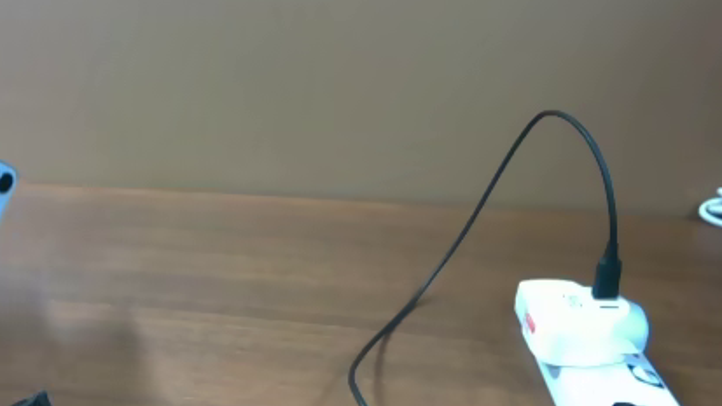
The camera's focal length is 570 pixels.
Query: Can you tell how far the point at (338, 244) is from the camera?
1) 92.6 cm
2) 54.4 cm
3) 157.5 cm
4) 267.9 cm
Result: 2
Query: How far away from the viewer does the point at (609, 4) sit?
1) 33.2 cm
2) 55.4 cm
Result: 2
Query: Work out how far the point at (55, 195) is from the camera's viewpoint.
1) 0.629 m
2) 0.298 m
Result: 1
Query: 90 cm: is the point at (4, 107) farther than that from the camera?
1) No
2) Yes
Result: 1
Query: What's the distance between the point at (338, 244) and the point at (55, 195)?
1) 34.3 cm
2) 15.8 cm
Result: 1
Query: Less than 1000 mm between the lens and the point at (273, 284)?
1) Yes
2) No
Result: 1
